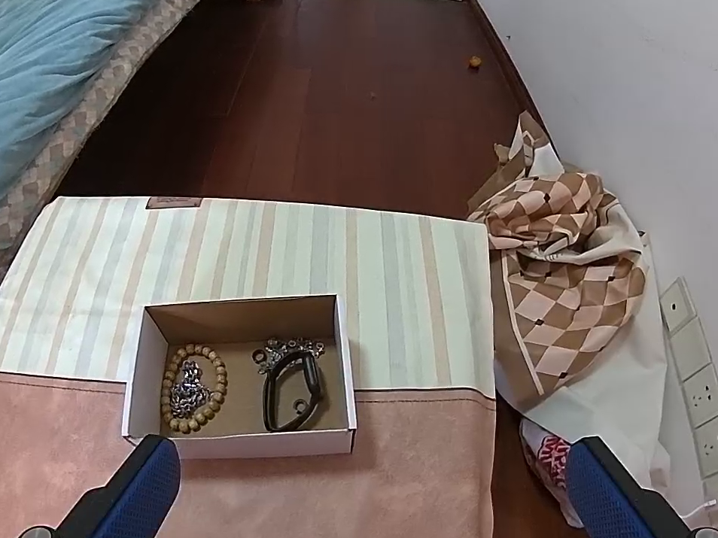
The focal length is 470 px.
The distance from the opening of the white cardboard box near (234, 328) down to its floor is 7.0 centimeters.
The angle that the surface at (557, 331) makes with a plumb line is 65 deg.
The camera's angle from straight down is 37 deg.
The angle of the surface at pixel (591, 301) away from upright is 46 deg.
